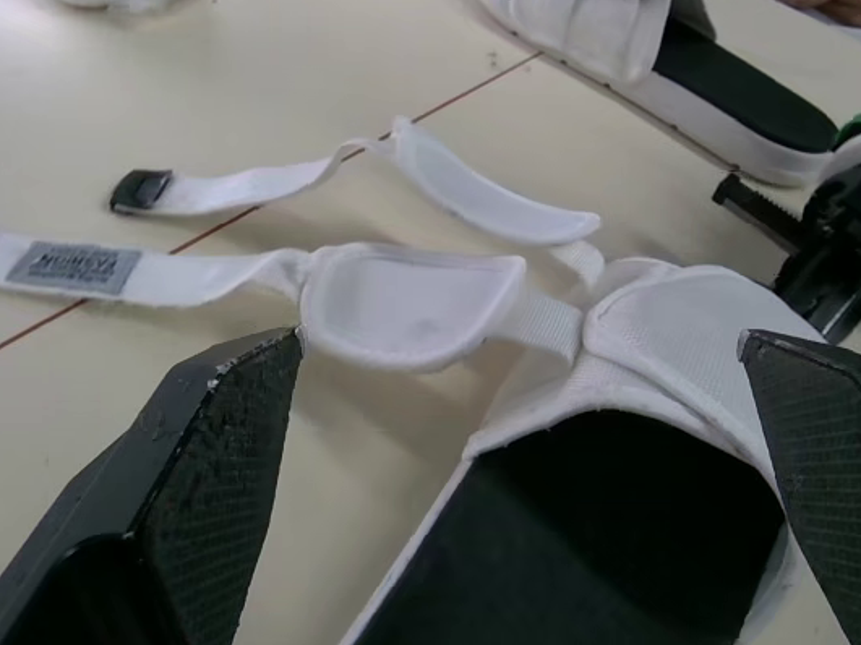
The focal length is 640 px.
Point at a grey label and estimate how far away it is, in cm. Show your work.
Pixel: (72, 268)
Edge pixels: (20, 261), (130, 273)
Apparent size = sqrt((130 - 20)^2 + (273 - 261)^2) = 111 px
True size ≈ 3.6 cm
Depth = focal length * true size / apparent size = 640 * 3.6 / 111 = 20.8 cm
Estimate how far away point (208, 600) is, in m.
0.066
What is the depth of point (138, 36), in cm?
32.2
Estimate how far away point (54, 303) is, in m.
0.203
